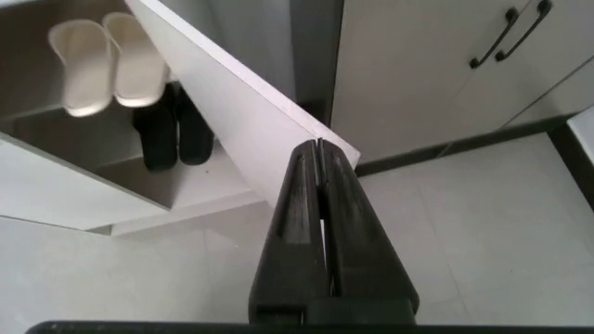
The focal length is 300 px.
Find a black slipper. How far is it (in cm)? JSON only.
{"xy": [153, 120], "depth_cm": 72.7}
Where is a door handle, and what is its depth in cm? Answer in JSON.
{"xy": [502, 57], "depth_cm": 54.9}
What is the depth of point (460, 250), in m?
1.02
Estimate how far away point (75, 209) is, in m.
0.75
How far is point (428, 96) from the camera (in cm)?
63.6
